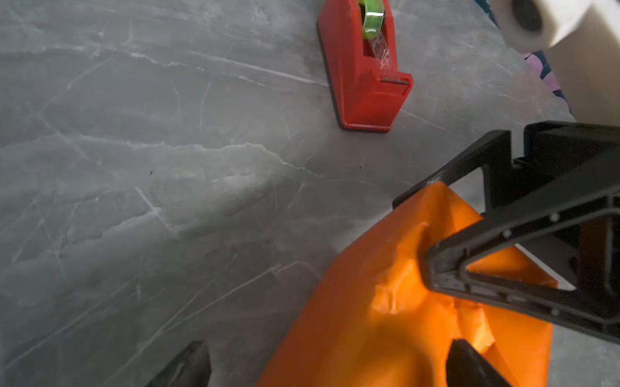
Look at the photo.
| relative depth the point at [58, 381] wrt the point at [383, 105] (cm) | -11 |
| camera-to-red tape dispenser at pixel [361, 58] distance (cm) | 29 |
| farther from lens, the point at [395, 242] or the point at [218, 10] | point at [218, 10] |
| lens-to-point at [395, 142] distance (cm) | 33 |
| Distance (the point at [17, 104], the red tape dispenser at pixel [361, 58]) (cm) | 27 |
